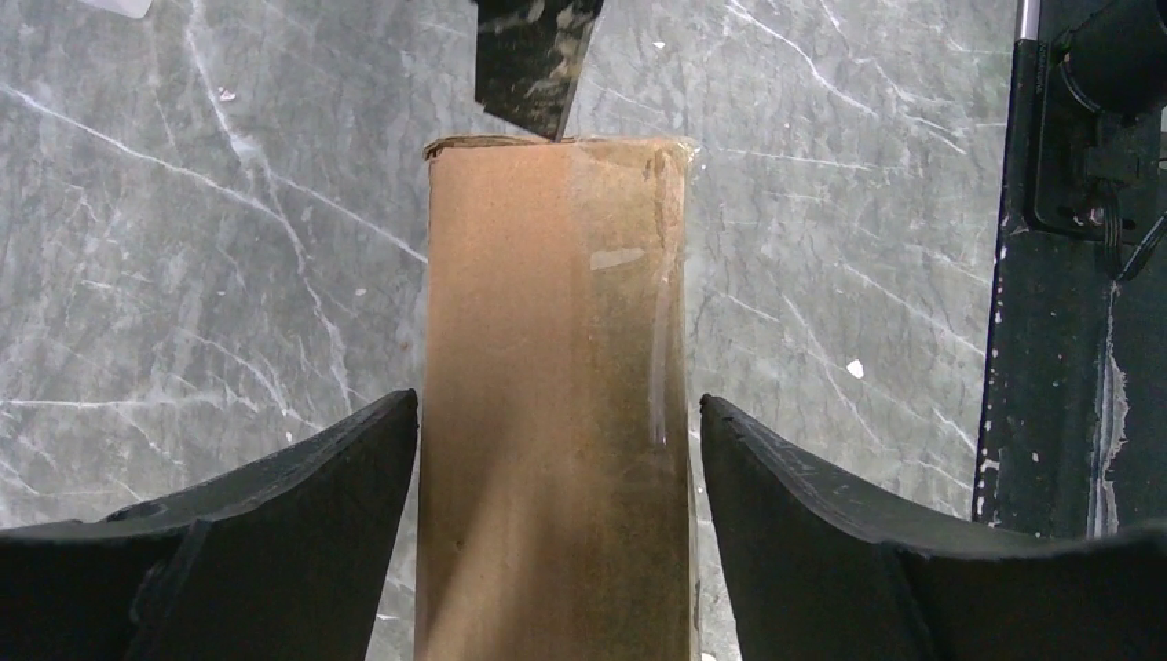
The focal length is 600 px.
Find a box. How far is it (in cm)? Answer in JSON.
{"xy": [556, 563], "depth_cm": 12.5}
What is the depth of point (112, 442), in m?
0.307
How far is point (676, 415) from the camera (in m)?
0.133
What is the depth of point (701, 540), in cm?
31.0
